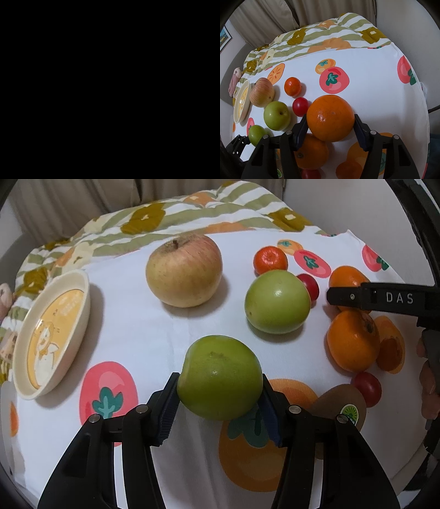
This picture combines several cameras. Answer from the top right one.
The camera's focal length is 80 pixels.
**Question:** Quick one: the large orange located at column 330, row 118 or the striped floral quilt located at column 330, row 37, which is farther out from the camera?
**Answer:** the striped floral quilt

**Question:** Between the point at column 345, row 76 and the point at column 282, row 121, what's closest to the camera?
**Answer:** the point at column 282, row 121

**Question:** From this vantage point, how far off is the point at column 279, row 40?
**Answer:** 832 mm

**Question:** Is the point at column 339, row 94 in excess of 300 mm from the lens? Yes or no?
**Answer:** no

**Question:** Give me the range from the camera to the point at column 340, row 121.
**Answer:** 84 mm

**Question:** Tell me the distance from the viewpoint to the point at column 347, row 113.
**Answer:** 91 mm

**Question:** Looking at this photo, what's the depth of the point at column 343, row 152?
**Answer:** 105 mm

